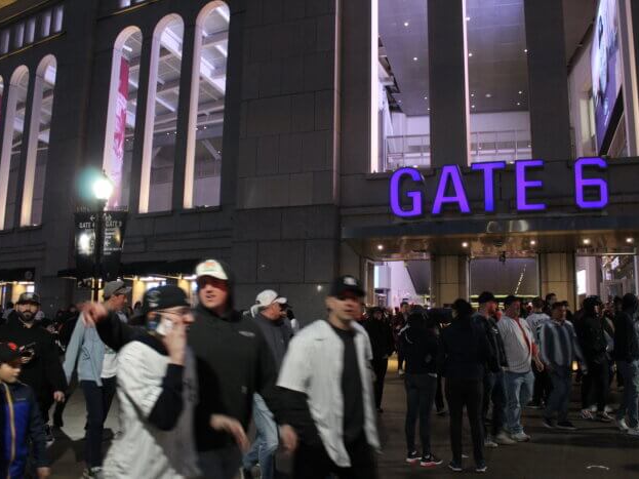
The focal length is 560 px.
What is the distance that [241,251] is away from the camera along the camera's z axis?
19.2 meters

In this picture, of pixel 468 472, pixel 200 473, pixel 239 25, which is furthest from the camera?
pixel 239 25

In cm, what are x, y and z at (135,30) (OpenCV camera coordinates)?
(-798, -911, 2452)

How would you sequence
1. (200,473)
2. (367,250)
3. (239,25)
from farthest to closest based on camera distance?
(239,25), (367,250), (200,473)

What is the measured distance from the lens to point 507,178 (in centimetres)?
1704

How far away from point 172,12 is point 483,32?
13.2 meters

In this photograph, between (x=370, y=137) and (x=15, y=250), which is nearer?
(x=370, y=137)

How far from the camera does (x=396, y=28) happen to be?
24.1 metres

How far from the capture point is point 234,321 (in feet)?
10.8

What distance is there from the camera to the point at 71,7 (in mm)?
26263

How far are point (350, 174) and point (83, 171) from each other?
12.7 metres

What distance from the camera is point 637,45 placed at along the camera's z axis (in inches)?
646

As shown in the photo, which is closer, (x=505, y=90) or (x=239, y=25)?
(x=239, y=25)

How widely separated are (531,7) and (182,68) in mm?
13205

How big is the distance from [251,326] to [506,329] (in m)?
5.68

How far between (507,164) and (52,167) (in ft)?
63.7

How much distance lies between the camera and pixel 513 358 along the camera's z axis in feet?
26.1

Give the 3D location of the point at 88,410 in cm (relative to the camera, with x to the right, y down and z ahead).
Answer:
(-252, 187, 616)

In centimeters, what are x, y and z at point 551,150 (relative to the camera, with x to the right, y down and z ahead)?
(713, -274, 1696)

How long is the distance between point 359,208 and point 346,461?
1503 centimetres

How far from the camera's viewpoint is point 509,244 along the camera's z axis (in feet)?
54.3

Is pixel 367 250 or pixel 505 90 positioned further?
pixel 505 90

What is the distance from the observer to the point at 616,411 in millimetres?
9089
